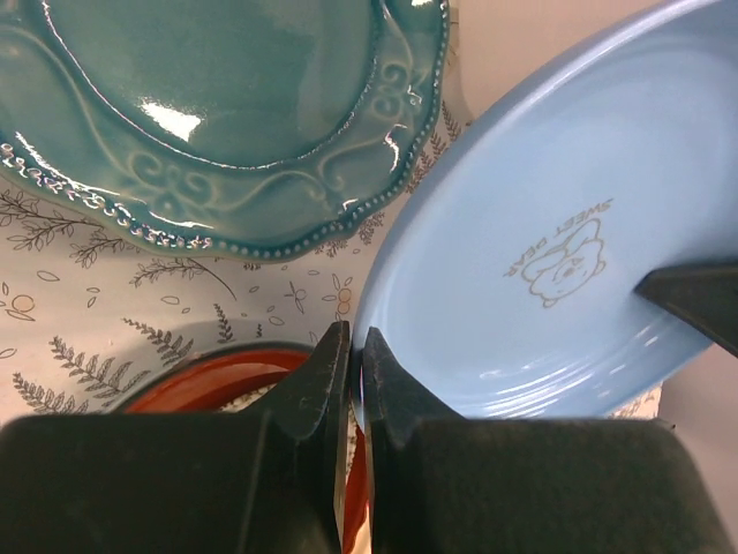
Along the camera's viewing axis, pixel [247, 222] is 168 mm out.
Pixel [713, 432] lies at a distance from pixel [355, 105] of about 748 mm.
The camera sees pixel [326, 171] at a depth of 194 mm.
Between pixel [355, 105] and pixel [713, 432], the one that lies farther from the camera is pixel [713, 432].
